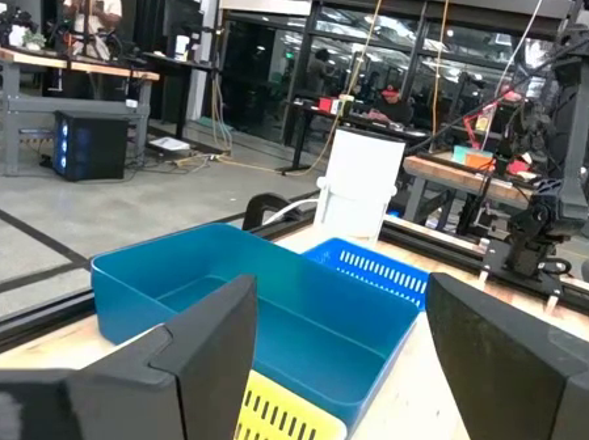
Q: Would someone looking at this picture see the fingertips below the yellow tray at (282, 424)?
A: No
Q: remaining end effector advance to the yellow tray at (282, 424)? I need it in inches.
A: Approximately 4.5 inches
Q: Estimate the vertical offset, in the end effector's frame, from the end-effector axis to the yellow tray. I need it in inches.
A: 6.3 inches down
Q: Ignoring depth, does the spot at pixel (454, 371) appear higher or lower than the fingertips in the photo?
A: Lower
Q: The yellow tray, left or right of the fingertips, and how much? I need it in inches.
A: 1.0 inches left
